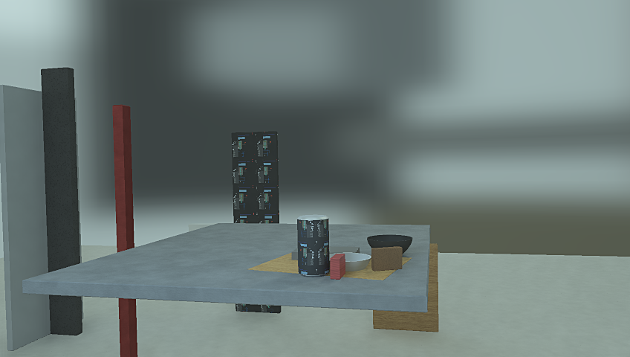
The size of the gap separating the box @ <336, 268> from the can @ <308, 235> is 1.2 centimeters.
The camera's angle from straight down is 88 degrees.
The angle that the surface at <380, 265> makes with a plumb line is 0 degrees.
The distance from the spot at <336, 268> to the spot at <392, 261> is 14.7 centimeters.
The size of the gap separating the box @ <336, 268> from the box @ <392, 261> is 6.5 centimeters.
